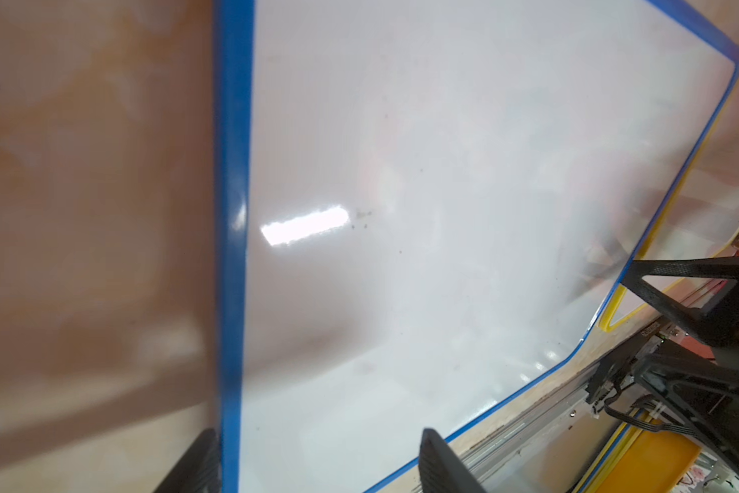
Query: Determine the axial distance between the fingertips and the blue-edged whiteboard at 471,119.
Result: 40 mm
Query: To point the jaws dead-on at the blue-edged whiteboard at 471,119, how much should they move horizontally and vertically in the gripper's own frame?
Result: 42 mm right / 76 mm up
